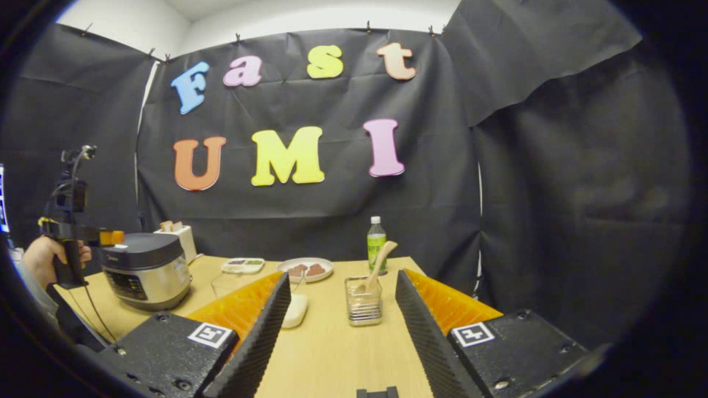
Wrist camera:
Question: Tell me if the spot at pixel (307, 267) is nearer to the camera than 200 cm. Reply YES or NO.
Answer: YES

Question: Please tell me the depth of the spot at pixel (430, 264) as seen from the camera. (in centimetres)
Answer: 105.5 cm

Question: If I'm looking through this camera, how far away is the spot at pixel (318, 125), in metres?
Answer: 1.112 m

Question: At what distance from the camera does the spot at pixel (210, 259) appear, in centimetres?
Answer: 86.9 cm

